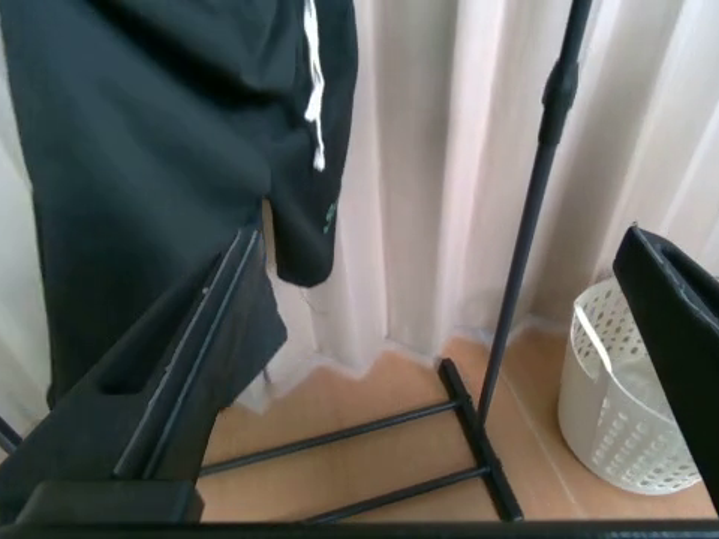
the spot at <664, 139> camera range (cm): 96.9
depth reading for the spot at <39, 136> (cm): 29.7
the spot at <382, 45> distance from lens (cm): 75.4
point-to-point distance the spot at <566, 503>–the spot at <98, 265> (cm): 100.1
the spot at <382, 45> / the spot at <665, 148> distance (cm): 66.1
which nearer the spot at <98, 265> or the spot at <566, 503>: spot at <98, 265>
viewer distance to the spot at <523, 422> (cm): 113.1
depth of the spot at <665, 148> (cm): 98.7
